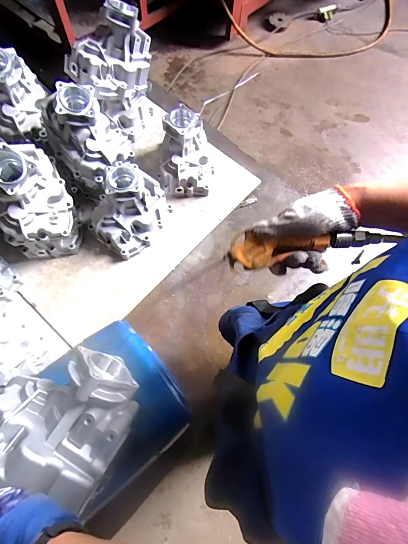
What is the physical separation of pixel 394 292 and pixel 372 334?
0.110 feet

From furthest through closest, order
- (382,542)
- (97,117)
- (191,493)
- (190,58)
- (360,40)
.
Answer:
(360,40), (190,58), (191,493), (97,117), (382,542)

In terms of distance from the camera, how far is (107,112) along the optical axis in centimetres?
104.2

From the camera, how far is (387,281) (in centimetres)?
20.7

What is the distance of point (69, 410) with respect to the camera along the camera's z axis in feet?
1.520

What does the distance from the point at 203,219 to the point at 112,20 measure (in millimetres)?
588

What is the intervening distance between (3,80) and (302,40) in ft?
6.125

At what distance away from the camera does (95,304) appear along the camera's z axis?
894 millimetres

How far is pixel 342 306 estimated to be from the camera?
23.2cm

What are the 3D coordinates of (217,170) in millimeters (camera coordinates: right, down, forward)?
(44, -343, 1047)

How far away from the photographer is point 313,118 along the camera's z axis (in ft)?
5.798

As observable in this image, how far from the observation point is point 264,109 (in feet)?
5.684

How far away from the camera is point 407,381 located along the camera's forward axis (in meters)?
0.147

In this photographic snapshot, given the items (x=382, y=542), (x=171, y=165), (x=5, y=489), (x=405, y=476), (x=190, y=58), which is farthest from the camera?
(x=190, y=58)

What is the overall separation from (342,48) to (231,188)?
5.353ft

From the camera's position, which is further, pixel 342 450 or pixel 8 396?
pixel 8 396

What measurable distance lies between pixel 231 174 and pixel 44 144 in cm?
58.5

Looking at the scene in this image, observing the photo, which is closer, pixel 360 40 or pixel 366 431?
pixel 366 431

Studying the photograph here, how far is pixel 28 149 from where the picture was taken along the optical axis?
28.90 inches

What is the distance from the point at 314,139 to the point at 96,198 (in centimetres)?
128.7

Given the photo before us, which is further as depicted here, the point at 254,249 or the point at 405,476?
the point at 254,249

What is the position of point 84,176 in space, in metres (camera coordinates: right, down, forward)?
(-0.342, -0.273, 0.893)

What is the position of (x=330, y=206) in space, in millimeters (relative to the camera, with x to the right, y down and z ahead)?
(155, -81, 382)
